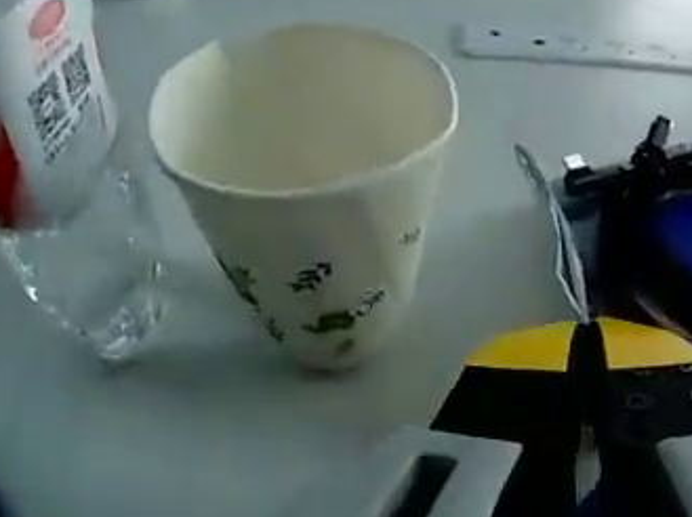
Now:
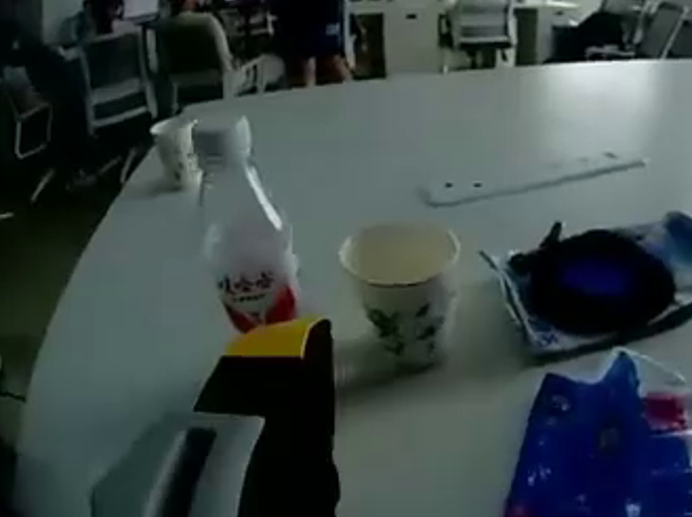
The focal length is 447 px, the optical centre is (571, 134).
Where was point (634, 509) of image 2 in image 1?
out of view
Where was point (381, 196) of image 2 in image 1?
[391, 32]
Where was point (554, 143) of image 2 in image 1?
[648, 26]
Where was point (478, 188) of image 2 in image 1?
[539, 46]
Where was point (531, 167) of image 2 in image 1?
[619, 43]
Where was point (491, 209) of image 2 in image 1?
[550, 82]
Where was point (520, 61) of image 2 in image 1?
out of view
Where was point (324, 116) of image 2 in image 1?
out of view
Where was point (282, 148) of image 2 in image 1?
out of view
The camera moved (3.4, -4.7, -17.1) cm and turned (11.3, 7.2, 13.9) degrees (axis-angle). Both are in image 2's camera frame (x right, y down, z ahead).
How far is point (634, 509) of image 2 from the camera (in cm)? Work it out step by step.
In image 1: out of view, so can't triangulate
Depth by eye ≈ 16.0 cm
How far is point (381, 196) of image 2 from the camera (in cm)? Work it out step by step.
In image 1: (391, 32)
Lens distortion: too large to triangulate
Depth by eye ≈ 46.1 cm
